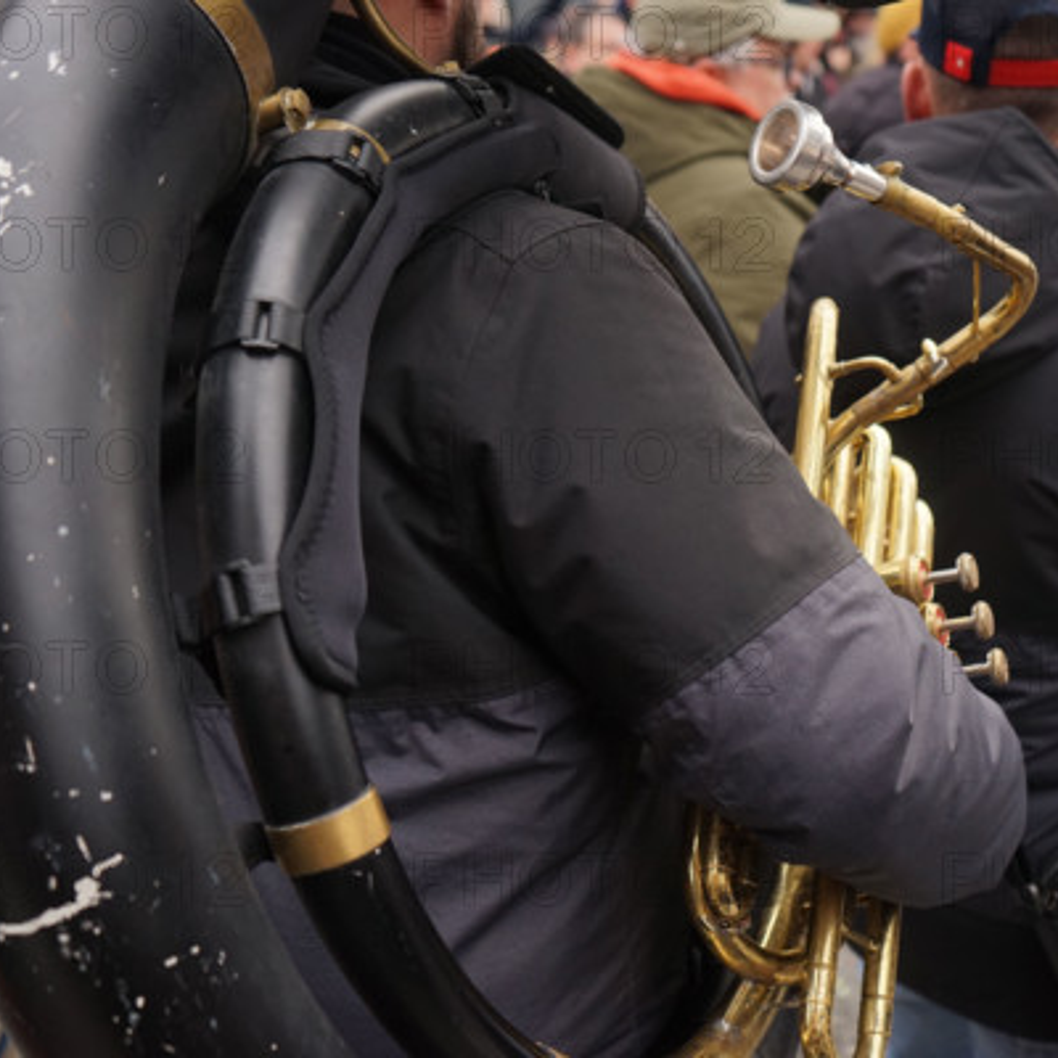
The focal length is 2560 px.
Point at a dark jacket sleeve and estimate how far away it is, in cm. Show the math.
Position in the image: (718, 585)
Endpoints: (495, 289), (961, 892)
Size in pixels = sqrt((961 - 495)**2 + (892 - 289)**2) = 762 px
Physical size ~ 41.4 cm
Depth = focal length * physical size / size in pixels = 2560 * 41.4 / 762 = 139.1 cm
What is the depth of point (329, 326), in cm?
130.0
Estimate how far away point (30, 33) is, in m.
1.253
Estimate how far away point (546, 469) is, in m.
1.367
